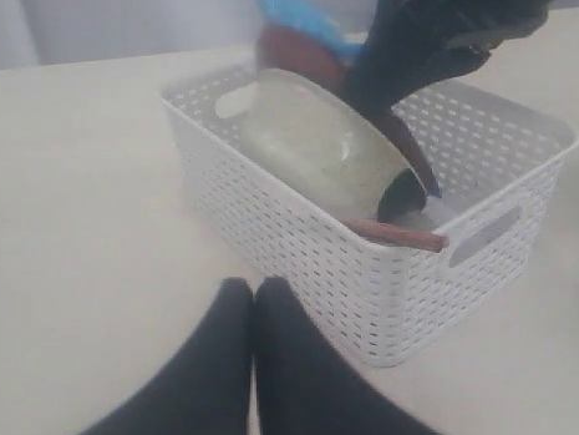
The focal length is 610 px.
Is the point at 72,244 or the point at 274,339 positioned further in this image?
the point at 72,244

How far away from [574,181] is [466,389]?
203 mm

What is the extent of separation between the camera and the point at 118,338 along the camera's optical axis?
0.35 m

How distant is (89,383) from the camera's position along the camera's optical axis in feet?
1.07

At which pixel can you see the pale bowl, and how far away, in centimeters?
[323,148], 32.3 centimeters

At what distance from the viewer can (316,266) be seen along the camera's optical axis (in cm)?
32.1

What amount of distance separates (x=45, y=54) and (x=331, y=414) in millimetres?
927

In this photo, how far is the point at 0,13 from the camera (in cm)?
82.6

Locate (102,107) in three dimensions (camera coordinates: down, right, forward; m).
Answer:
(-0.104, -0.178, 0.570)

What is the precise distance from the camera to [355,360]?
0.33 m

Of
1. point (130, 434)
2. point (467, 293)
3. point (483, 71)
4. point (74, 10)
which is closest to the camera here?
point (130, 434)

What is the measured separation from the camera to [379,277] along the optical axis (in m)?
0.29

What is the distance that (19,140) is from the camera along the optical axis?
53.0cm

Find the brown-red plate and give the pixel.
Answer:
(291, 49)

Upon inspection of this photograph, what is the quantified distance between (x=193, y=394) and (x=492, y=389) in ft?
0.90

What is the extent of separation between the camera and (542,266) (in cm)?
38.1

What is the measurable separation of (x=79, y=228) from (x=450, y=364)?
260 millimetres

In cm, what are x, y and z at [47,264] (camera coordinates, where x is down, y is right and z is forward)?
(3.1, -15.9, 40.0)

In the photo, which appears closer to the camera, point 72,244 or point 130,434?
point 130,434
